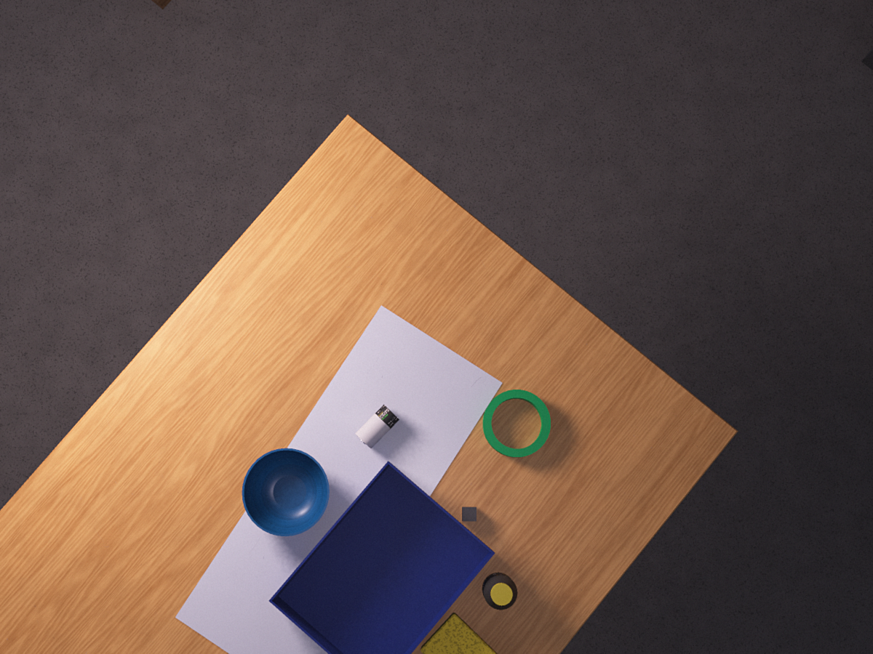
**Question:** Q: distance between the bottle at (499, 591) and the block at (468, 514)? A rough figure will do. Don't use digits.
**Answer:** fourteen centimetres

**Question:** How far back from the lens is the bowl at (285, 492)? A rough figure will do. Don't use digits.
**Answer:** one hundred seventy-seven centimetres

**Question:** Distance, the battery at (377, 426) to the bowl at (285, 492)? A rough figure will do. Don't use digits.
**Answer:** seventeen centimetres

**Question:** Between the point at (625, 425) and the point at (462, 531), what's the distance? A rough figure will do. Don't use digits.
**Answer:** twenty-nine centimetres

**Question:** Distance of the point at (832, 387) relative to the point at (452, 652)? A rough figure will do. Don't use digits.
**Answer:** one hundred forty-one centimetres

